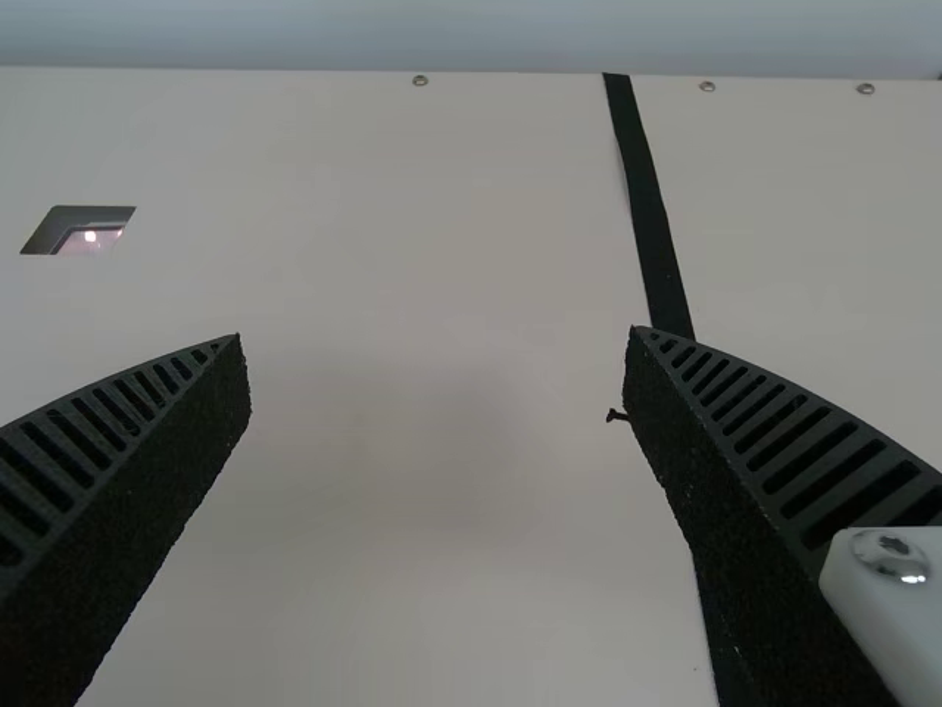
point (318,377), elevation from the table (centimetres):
0.0
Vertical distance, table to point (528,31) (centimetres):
1.8
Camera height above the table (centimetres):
27.1
